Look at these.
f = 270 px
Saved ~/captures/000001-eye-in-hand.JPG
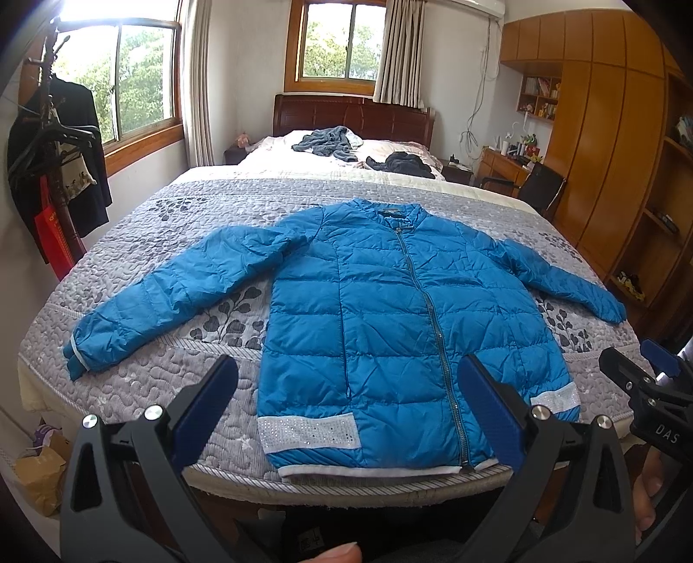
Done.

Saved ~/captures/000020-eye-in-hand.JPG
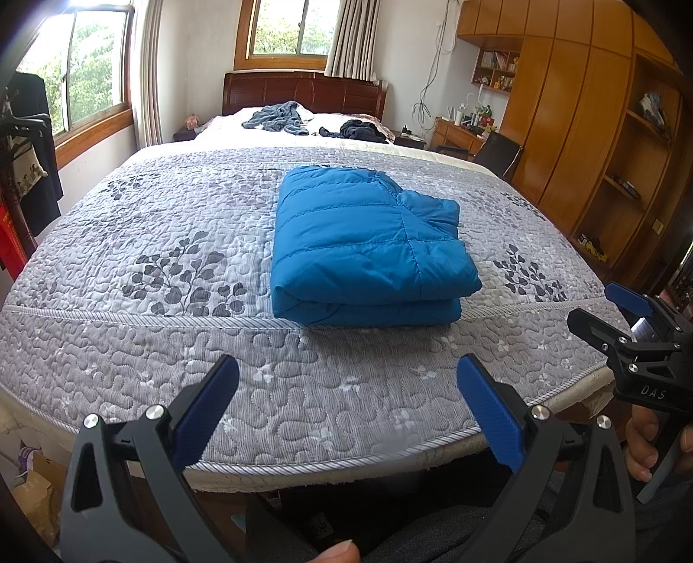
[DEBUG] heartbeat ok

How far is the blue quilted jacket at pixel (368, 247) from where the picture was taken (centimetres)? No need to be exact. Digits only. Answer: 24
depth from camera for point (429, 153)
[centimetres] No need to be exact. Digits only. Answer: 95
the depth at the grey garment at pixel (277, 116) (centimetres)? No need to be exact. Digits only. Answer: 210
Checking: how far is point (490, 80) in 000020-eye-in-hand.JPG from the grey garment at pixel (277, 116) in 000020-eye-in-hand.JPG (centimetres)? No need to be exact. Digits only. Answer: 257
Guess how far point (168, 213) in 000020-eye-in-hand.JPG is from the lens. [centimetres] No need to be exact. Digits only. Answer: 38
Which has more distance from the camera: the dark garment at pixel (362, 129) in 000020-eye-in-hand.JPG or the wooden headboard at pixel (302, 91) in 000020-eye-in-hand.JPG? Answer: wooden headboard
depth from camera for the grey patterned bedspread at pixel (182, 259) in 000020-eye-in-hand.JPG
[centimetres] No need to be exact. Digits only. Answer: 30
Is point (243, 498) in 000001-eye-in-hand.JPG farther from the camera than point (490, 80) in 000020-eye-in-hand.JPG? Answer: No
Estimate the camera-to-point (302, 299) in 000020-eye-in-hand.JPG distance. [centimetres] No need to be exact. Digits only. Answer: 23
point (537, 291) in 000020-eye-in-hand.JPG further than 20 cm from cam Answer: Yes
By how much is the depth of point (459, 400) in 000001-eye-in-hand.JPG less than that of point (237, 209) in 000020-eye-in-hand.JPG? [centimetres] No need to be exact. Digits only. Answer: 13
